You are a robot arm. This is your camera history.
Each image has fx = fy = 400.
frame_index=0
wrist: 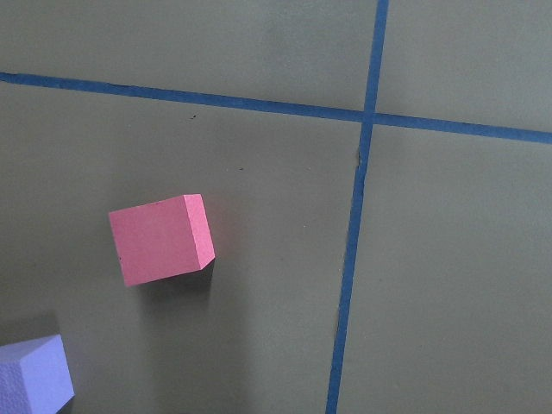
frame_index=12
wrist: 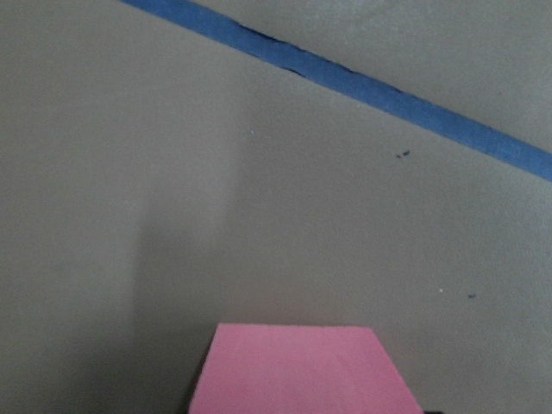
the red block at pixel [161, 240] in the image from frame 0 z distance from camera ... 30.7 centimeters
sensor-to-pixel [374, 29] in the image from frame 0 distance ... 36.1 centimeters
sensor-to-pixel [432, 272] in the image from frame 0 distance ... 36.6 centimeters
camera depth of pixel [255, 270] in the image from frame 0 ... 36.9 centimeters
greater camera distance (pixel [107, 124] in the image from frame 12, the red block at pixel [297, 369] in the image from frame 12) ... pixel [107, 124] in the image from frame 12
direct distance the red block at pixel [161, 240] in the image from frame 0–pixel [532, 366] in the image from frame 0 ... 35.2 centimeters
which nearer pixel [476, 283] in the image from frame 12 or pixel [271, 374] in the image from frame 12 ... pixel [271, 374] in the image from frame 12
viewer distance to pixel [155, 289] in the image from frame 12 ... 16.0 centimeters
